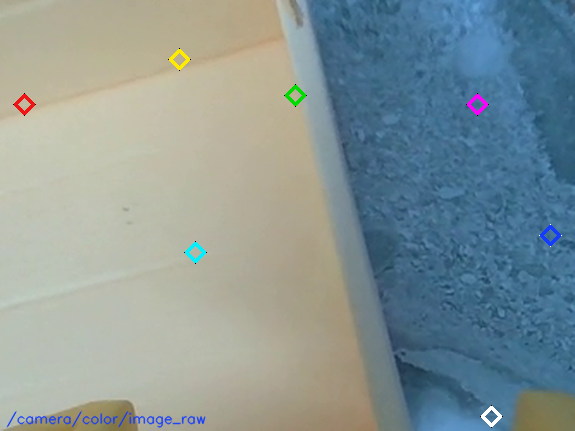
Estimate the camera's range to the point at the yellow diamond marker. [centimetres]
about 16.7 centimeters
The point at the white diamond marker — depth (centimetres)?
about 15.3 centimeters
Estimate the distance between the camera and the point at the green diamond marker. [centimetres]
about 16.6 centimeters
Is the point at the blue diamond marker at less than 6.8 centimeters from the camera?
nope
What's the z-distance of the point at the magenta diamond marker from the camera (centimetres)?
about 16.0 centimeters
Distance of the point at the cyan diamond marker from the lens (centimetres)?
about 16.7 centimeters
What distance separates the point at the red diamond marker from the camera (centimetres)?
about 17.4 centimeters
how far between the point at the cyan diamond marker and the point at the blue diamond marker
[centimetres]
about 8.5 centimeters
